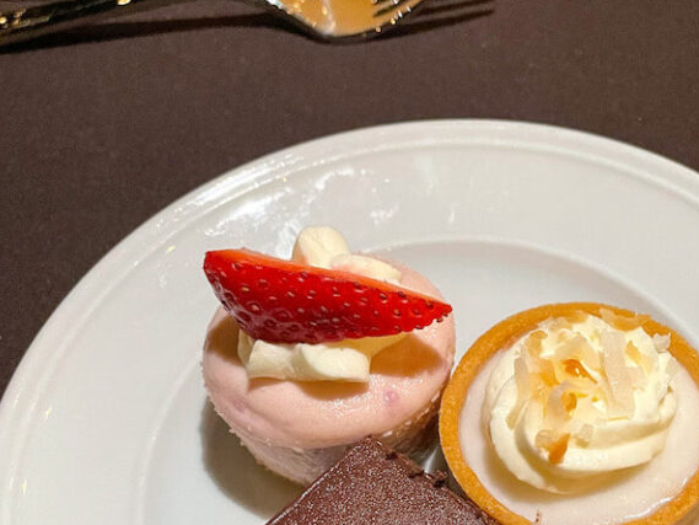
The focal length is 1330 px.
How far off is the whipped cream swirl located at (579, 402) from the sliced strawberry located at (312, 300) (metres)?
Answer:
0.045 m
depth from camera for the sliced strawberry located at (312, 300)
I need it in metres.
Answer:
0.210 m
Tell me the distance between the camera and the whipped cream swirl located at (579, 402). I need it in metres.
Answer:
0.212 m
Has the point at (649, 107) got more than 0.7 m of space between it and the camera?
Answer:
no
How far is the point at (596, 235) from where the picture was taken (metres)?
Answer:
0.250 m
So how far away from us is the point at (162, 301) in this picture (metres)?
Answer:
0.242 m
